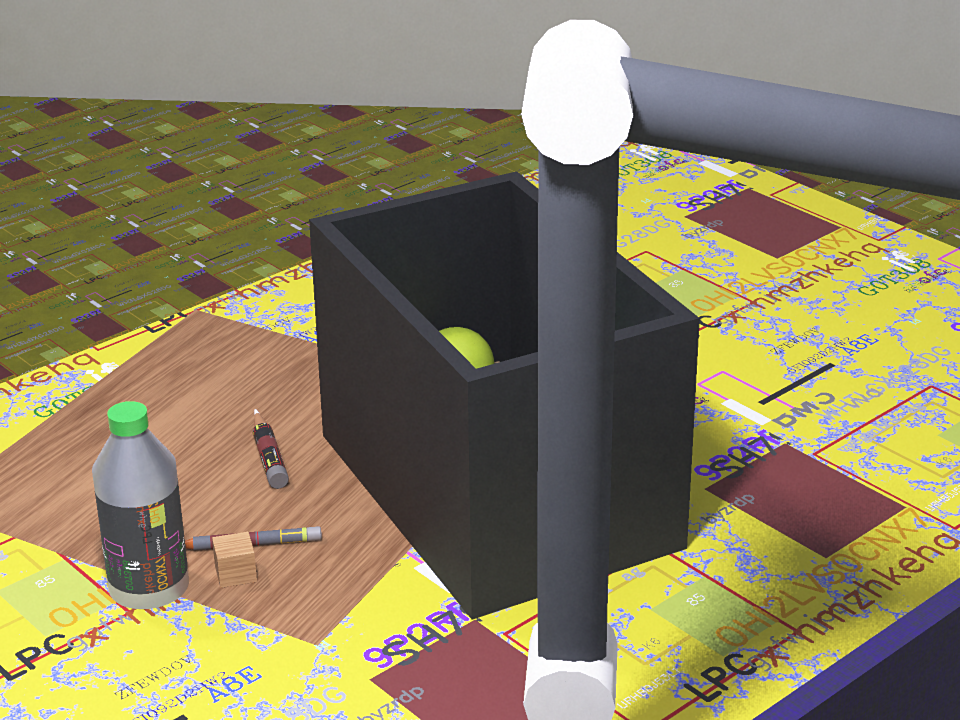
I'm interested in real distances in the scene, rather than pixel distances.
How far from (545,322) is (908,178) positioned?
22.3cm

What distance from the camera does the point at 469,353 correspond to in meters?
1.653

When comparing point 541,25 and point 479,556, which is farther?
point 541,25

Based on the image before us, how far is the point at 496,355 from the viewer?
5.768 feet

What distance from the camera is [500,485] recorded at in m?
1.444

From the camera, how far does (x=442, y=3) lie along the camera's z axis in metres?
4.474

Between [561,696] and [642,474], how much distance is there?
313 mm

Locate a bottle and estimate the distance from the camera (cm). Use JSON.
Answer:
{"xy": [139, 513], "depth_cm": 146.5}

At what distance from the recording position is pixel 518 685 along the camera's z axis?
1.428 metres

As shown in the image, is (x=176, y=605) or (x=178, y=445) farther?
(x=178, y=445)

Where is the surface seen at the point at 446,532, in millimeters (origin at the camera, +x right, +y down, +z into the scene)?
(-26, 136, 1499)

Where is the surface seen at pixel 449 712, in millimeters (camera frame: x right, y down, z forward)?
(-23, 261, 1403)

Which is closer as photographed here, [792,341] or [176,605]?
[176,605]

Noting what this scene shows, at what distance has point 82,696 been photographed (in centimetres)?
142.3

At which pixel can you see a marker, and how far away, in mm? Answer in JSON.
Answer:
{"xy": [262, 537], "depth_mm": 1577}

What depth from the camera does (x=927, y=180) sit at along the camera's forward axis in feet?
3.397

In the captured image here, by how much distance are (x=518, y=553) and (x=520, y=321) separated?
0.306 m

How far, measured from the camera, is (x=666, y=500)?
153.5 cm

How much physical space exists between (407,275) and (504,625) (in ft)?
1.133
